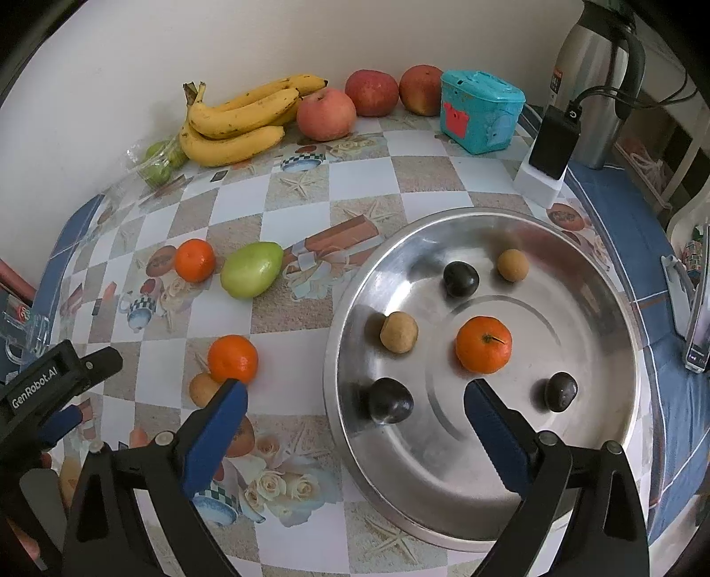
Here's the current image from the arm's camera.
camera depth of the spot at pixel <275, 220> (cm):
24
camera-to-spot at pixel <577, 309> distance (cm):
17
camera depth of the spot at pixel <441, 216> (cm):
18
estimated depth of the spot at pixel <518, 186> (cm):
23
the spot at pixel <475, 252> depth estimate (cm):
20
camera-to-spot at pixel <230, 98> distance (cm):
32
